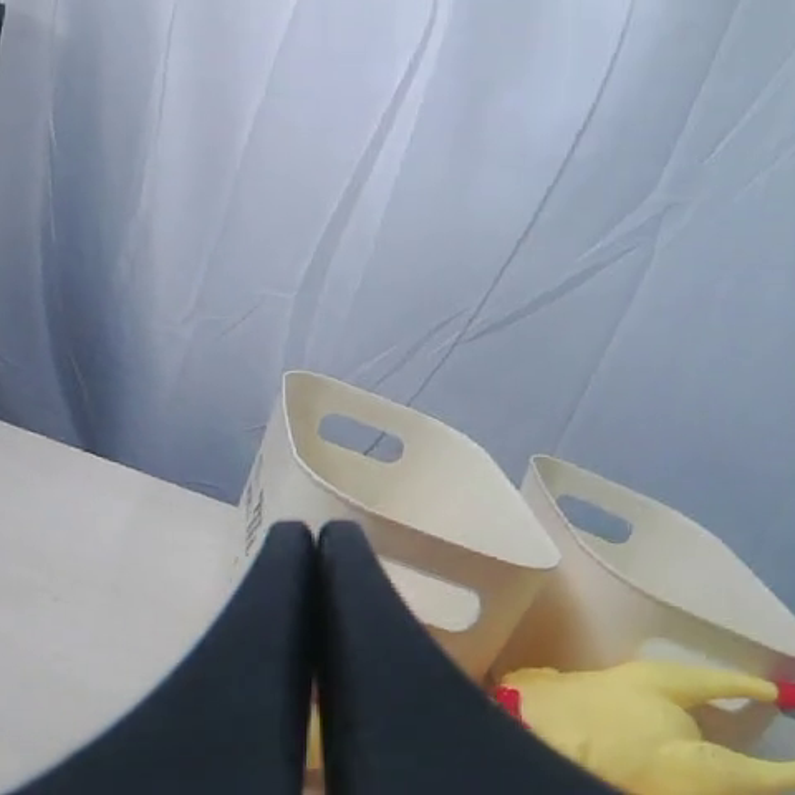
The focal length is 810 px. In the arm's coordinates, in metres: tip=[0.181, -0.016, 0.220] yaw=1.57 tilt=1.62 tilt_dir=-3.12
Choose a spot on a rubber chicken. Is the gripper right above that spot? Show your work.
Rubber chicken: at (621, 721)
Where the gripper would land: below the image
Error right in the image ≈ 0.261 m
Error up in the image ≈ 0.265 m
Image right, in the arm's axes = (cos(yaw), sin(yaw)) = (cos(1.57), sin(1.57)) = (0.001, 1.000)
Image up, in the arm's axes = (-sin(yaw), cos(yaw)) = (-1.000, 0.001)
Move = error right × image right + error up × image up = 0.261 × (0.001, 1.000) + 0.265 × (-1.000, 0.001) = (-0.265, 0.261) m
New position = tip + move = (0.181, -0.016) + (-0.265, 0.261) = (-0.084, 0.245) m
Distance to move = √((-0.265)² + 0.261²) = 0.372 m
Lined up (within 0.02 m)? 0.372 ≥ 0.02, so no
